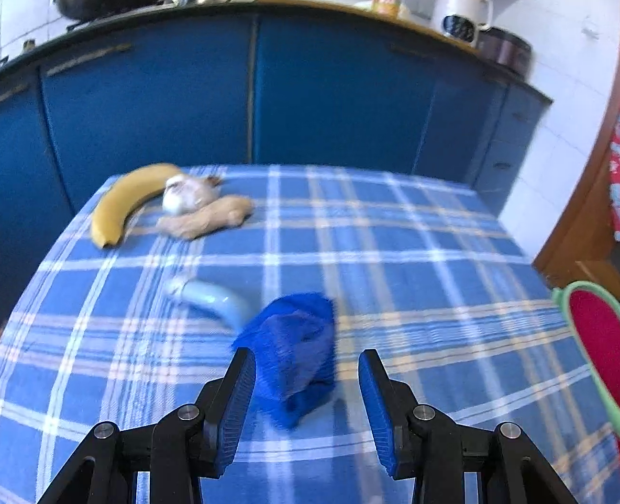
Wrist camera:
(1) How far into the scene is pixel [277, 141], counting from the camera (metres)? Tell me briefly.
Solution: From the lens, pixel [277, 141] is about 0.570 m away.
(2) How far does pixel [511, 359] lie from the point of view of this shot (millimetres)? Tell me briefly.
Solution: In camera coordinates, pixel [511, 359] has a depth of 184 mm.
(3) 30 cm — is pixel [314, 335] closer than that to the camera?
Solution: Yes
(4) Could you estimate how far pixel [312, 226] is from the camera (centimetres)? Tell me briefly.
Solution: The range from the camera to pixel [312, 226] is 28.3 cm.
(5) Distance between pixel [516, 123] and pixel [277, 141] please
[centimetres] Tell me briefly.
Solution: Measured in 3D, the distance from pixel [516, 123] to pixel [277, 141] is 97.2 cm.
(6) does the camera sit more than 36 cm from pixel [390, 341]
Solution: No
